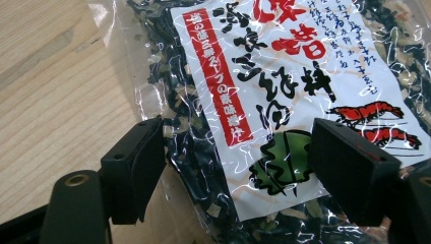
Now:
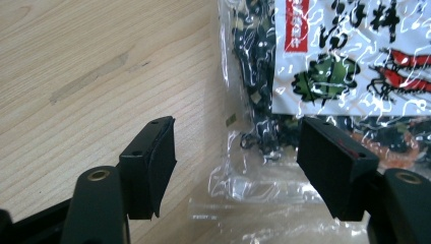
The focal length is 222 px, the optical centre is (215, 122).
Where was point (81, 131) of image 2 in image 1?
[26, 128]
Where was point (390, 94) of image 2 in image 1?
moved
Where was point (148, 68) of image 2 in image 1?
[99, 46]
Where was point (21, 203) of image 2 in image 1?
out of view
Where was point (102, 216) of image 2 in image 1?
on the gripper
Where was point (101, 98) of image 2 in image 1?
[45, 86]
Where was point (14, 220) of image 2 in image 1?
out of view
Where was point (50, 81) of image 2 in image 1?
out of view
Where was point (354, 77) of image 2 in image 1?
moved
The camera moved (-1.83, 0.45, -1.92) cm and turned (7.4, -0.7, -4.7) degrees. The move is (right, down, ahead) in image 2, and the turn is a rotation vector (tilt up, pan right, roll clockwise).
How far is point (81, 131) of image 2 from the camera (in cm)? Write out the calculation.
Same point in image 1: (26, 128)
Lens distortion: small
Corrected for the turn = (26, 128) rotated by (-7.4, 0.7, 4.7) degrees = (28, 141)
Parallax in x = 28 − 81 = -53 px
Pixels from centre = 28 − 215 = -187 px
Depth = (focal length × move right − pixels from centre × move ahead) ÷ parallax = (222 × (-1.83) − (-187) × (-1.92)) ÷ (-53) = (-406.26 − 359.04) ÷ (-53) = -765.3 ÷ (-53) = 14.4 cm
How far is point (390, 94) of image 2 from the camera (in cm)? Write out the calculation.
Same point in image 1: it moved, so can't triangulate
Depth by eye ≈ 12.2 cm
